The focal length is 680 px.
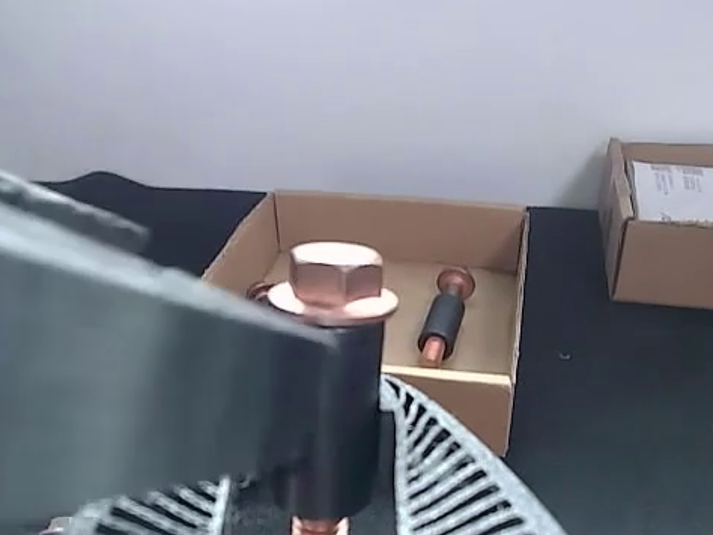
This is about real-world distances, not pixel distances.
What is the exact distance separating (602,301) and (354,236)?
0.149m

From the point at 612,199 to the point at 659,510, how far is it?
0.200 m

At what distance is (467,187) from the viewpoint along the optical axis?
1.640ft

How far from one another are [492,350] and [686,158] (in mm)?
211

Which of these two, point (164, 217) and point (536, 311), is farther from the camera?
point (164, 217)

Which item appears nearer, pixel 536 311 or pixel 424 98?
pixel 536 311

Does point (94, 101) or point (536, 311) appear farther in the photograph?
point (94, 101)

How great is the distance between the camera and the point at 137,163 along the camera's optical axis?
0.545 metres

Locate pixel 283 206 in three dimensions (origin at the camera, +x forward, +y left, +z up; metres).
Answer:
(0.427, 0.046, 0.038)

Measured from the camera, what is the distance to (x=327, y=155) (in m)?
0.509

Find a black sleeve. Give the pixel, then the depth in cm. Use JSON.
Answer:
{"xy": [331, 439], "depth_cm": 11.3}

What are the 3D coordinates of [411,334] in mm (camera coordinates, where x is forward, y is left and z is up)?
(366, -29, -36)

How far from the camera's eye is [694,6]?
417mm

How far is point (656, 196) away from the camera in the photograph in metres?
0.413

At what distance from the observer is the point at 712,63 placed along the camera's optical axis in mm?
431

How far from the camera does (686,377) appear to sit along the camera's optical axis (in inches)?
12.74

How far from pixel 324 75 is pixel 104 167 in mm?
202

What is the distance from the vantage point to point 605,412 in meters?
0.309
